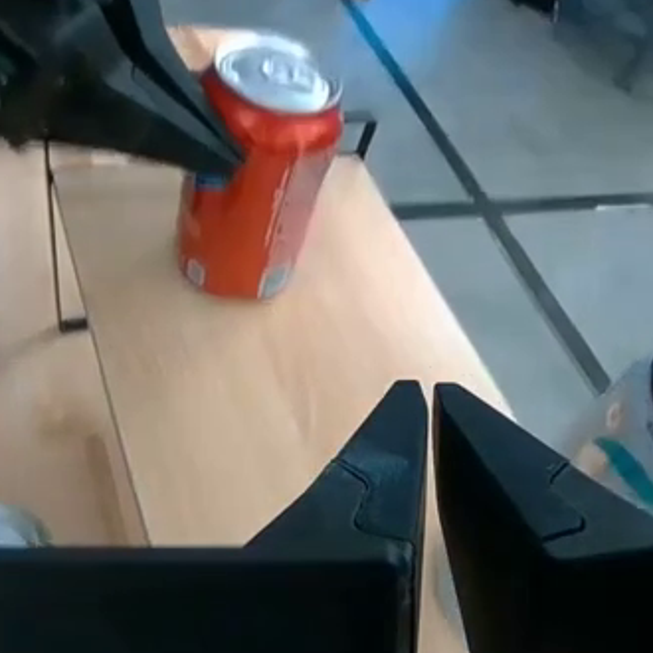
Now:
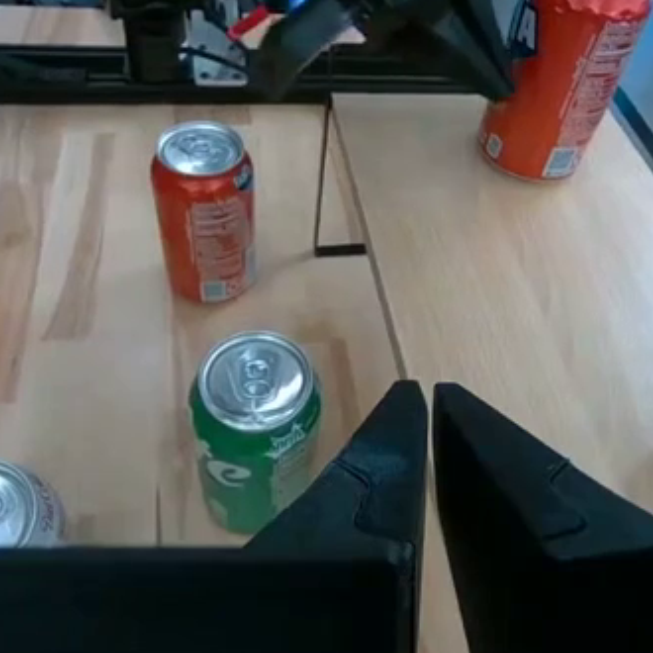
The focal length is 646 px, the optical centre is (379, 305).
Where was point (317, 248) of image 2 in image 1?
[62, 323]
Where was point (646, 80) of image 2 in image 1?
[417, 57]
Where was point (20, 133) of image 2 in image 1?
out of view
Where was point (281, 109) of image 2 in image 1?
[11, 144]
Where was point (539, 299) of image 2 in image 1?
[298, 419]
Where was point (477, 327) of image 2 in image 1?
[232, 467]
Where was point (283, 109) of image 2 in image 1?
[13, 144]
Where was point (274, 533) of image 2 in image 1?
on the gripper
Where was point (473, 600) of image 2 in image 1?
on the gripper
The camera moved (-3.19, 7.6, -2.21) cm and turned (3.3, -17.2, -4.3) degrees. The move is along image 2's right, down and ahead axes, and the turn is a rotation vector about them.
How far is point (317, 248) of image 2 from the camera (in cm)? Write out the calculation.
In image 1: (62, 323)
Lens distortion: small
Corrected for the turn = (62, 323) rotated by (-3.3, 17.2, 4.3) degrees = (275, 342)
Parallax in y = 342 - 248 = 94 px
Pixels from centre = 342 - 305 = 37 px
Depth = (focal length × move down - pixels from centre × move ahead) / parallax = (646 × 7.6 - 37 × (-2.21)) / 94 = (4909.6 - (-81.77)) / 94 = 4991.37 / 94 = 53.1 cm
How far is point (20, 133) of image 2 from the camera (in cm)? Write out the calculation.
In image 1: out of view, so can't triangulate
Depth by eye ≈ 57.6 cm
